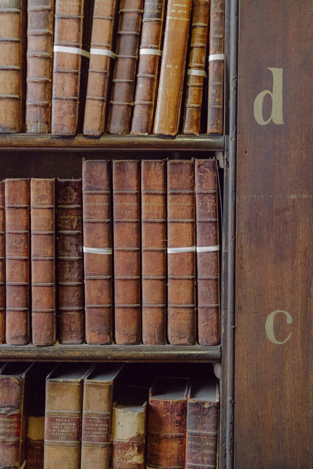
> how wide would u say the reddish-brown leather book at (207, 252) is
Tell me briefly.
I'd estimate 4.4 cm.
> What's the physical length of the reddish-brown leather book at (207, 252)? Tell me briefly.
About 38.0 cm, I think.
